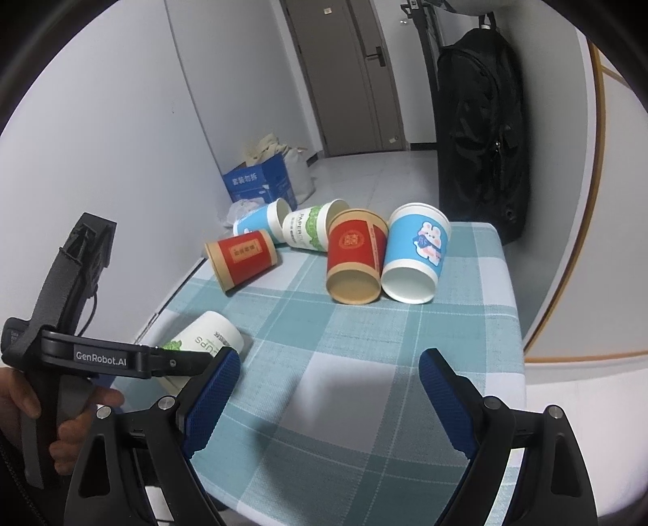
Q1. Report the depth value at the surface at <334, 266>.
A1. 0.225 metres.

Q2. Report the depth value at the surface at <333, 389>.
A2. 0.184 metres.

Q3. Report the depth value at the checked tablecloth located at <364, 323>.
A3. 0.227 metres.

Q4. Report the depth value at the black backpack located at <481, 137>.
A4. 0.285 metres.

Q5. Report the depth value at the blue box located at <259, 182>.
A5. 1.215 metres.

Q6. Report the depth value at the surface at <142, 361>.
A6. 0.105 metres.

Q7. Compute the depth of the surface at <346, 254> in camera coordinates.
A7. 0.225 metres.

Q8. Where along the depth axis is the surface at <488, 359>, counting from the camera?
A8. 0.163 metres.

